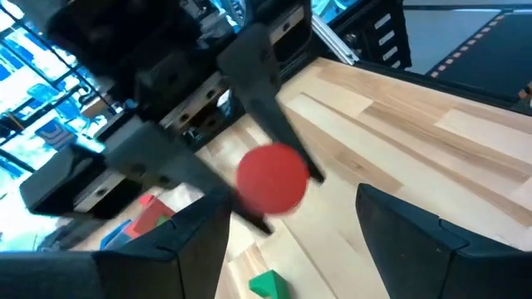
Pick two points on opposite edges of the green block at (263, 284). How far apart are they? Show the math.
True size ≈ 3.9 cm
Edges: (248, 284), (287, 284)
Size in pixels = 287 - 248 = 39 px
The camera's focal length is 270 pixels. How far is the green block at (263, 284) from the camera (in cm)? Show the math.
Distance from the camera = focal length * true size / size in pixels = 270 * 3.9 / 39 = 27.0 cm
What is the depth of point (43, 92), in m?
3.357
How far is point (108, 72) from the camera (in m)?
0.130
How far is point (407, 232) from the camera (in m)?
0.073
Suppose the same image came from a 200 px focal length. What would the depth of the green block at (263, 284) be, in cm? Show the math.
Distance from the camera = focal length * true size / size in pixels = 200 * 3.9 / 39 = 20.0 cm
